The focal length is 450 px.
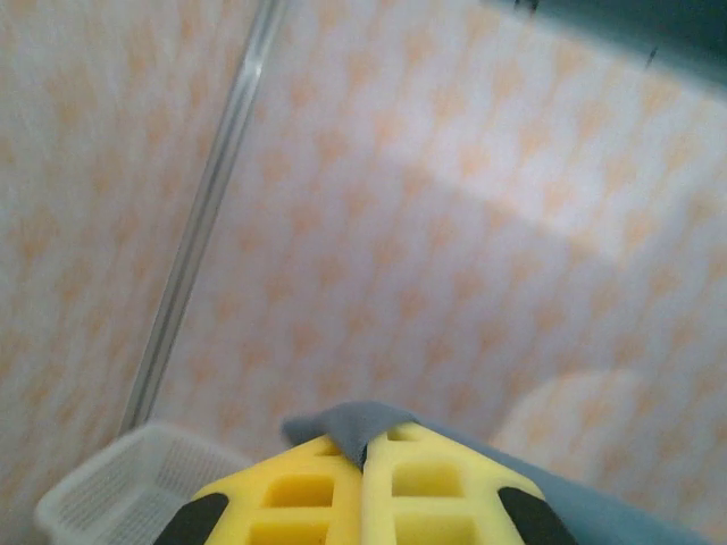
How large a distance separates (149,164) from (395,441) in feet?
1.762

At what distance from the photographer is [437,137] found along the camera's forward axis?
2.261 ft

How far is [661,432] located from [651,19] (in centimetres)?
318.7

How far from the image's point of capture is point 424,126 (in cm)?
68.8

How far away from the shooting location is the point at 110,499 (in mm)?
683

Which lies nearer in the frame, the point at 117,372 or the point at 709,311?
the point at 117,372

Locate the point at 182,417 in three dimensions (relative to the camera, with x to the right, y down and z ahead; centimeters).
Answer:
(-31.1, 25.4, 78.6)

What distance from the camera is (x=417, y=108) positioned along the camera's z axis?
68.4 centimetres

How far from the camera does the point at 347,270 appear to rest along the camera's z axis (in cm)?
73.0

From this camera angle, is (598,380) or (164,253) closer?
(164,253)

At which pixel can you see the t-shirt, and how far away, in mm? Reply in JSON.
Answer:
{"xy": [352, 419], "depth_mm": 82}

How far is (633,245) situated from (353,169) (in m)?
0.457

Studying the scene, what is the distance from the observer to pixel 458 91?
0.676m

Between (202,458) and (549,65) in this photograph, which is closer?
(549,65)

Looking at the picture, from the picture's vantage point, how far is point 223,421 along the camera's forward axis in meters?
0.783

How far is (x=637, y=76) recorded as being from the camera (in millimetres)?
659

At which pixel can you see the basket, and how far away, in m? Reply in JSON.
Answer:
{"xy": [107, 495], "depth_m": 0.672}

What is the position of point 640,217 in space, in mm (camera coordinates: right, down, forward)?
(441, -88, 693)

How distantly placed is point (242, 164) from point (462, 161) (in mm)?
348
